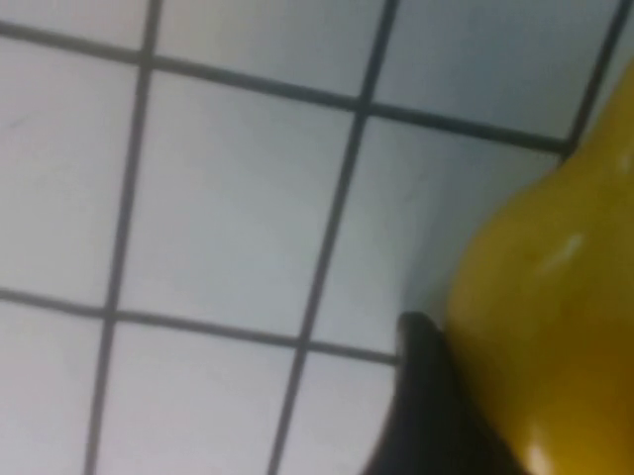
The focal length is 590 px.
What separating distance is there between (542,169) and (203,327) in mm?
77

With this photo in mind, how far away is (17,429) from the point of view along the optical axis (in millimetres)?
132

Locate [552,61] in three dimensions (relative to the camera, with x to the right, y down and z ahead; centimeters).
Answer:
(4.6, -3.4, 11.2)

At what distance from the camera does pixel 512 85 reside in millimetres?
113

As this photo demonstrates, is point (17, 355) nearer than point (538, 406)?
No

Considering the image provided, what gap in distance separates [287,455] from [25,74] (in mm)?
97

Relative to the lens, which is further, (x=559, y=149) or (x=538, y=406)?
(x=559, y=149)

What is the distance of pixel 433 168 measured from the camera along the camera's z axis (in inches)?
4.64

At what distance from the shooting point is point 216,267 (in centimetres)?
12.3

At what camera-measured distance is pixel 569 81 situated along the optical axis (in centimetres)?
11.4

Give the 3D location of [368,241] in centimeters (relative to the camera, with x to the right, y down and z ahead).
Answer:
(1.2, 0.0, 12.2)

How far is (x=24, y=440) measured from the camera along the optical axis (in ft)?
0.44

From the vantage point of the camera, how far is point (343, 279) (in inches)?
4.92

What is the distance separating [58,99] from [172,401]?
0.07m

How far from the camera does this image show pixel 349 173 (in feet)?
0.39

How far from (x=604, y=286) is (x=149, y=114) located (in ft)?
0.27

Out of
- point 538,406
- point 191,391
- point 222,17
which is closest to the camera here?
point 538,406

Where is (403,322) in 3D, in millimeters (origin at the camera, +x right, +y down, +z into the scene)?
(19, 16, 119)

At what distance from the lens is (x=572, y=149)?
0.12 metres

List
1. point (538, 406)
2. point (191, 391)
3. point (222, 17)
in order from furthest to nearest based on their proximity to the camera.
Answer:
point (191, 391) > point (222, 17) > point (538, 406)

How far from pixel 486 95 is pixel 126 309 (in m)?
0.08

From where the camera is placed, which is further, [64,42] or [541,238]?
[64,42]

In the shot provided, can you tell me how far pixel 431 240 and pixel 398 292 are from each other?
0.043 ft
